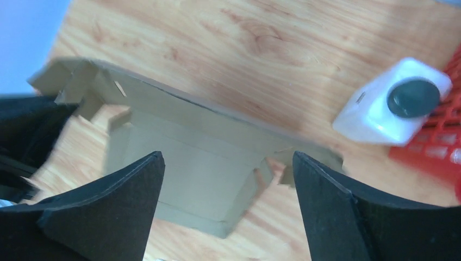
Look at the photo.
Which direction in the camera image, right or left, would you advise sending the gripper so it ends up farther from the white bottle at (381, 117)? Left
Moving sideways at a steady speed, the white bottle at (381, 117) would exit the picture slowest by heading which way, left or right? Left
